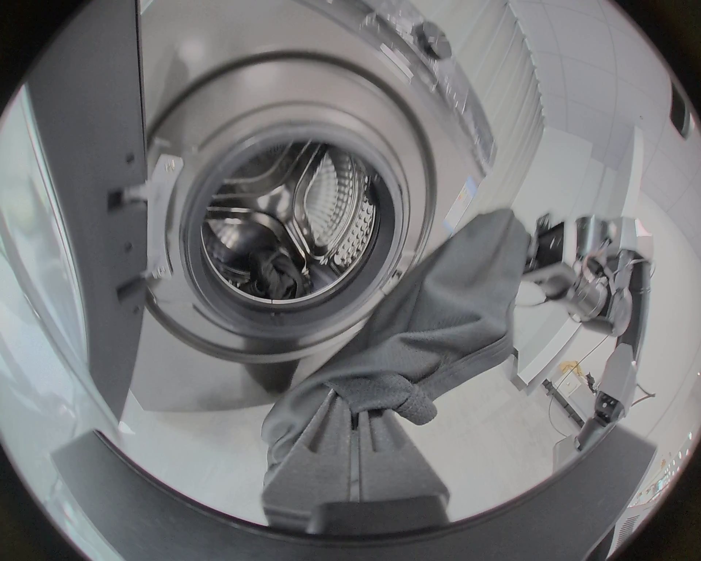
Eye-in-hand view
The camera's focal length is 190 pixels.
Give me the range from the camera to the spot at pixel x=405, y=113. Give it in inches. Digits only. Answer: 7.4
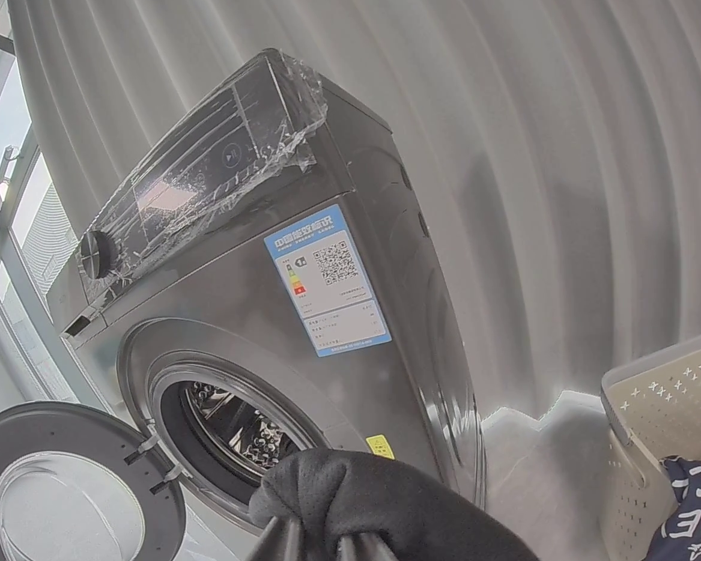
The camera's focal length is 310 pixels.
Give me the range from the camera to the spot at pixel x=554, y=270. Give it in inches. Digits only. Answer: 29.6
